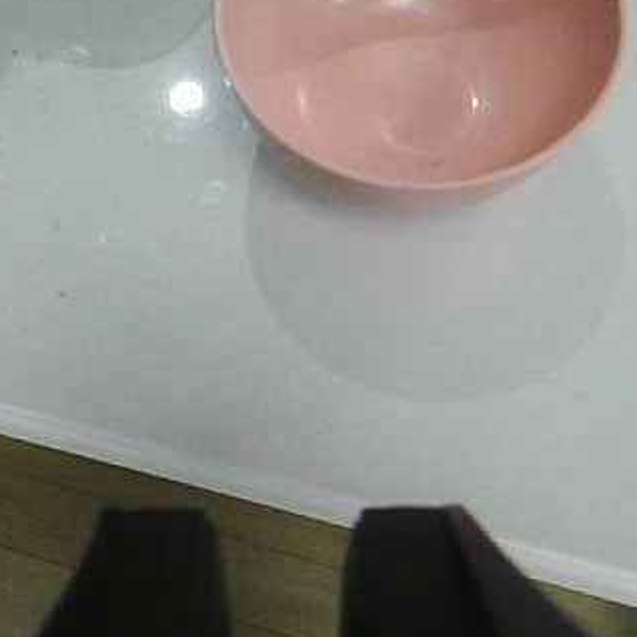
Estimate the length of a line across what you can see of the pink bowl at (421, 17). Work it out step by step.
True size: about 13.2 cm
Edges: (215, 24), (621, 24)
Apparent size = 621 - 215 = 406 px
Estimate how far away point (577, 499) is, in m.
0.320
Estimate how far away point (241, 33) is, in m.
0.349
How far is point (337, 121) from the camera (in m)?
0.365
